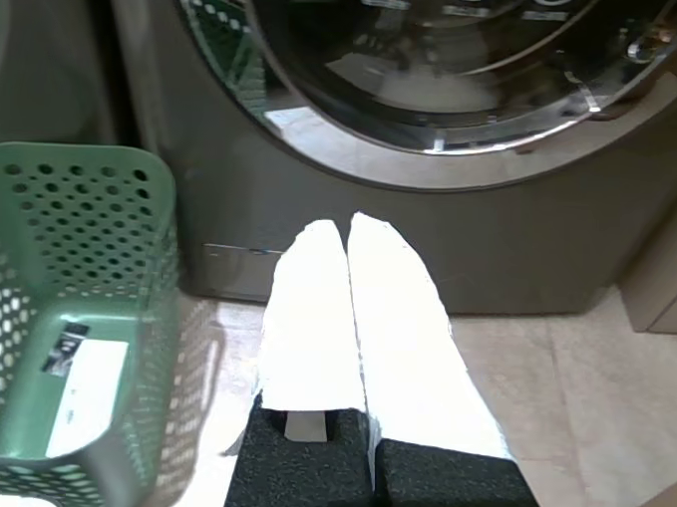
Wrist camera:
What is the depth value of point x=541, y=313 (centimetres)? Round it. 104 centimetres
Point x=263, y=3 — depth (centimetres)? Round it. 60 centimetres
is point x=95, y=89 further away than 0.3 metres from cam yep
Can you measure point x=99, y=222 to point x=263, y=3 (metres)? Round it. 0.41 metres
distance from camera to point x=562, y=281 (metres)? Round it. 0.96 metres
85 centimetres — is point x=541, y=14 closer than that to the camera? yep
